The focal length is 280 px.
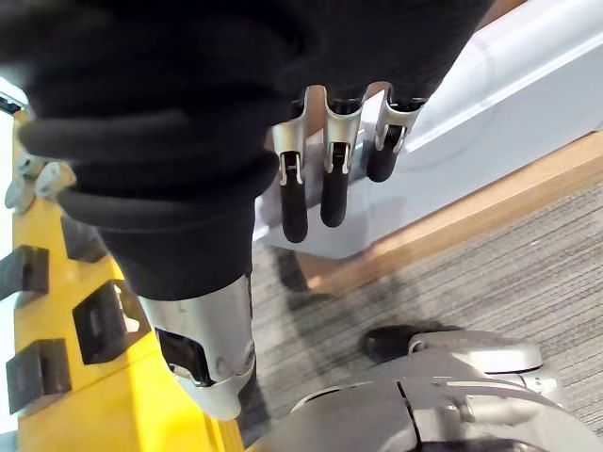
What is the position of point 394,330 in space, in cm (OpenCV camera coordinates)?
(19.0, 17.4, 54.0)

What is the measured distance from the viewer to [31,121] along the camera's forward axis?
0.045 m

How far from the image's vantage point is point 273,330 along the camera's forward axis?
2.047 ft

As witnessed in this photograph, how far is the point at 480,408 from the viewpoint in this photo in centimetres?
12.1

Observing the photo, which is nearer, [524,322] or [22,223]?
[524,322]

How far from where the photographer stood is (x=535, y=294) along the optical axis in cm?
47.8

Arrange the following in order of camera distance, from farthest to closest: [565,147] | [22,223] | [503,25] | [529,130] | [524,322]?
1. [22,223]
2. [524,322]
3. [565,147]
4. [529,130]
5. [503,25]

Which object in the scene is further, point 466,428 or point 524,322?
point 524,322

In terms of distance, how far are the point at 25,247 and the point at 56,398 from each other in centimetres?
32.8

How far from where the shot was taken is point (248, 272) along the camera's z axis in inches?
2.92

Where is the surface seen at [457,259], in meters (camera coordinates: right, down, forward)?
(0.304, 0.040, 0.531)

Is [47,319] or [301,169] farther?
[47,319]

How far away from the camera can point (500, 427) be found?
11.2 centimetres

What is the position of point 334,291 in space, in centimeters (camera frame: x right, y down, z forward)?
(8.4, 11.1, 59.5)

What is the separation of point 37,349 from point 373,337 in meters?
0.626

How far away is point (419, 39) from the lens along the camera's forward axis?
54mm

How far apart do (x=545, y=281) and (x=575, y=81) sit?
0.450 meters

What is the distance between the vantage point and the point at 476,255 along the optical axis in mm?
522

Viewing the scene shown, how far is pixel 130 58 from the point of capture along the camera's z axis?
3.8cm

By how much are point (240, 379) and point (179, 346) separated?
22 mm

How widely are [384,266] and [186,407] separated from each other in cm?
39.1

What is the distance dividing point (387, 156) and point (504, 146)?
0.166m

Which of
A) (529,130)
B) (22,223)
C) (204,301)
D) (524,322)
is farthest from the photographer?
(22,223)
